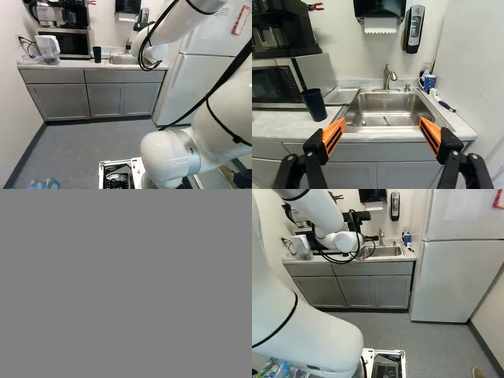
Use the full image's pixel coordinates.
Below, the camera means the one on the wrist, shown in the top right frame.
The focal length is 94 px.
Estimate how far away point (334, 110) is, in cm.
61.5
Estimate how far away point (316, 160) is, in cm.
9.7
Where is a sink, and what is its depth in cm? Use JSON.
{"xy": [385, 102], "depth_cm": 87.3}
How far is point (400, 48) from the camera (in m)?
0.819
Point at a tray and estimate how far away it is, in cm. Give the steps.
Position in the image: (342, 95)
Endpoints: (325, 96), (355, 94)
Size in the image = √((355 - 325)² + (96 - 94)²) = 30 px
True size ≈ 23.2 cm
Depth = focal length × true size / size in the image = 94 × 23.2 / 30 = 72.7 cm
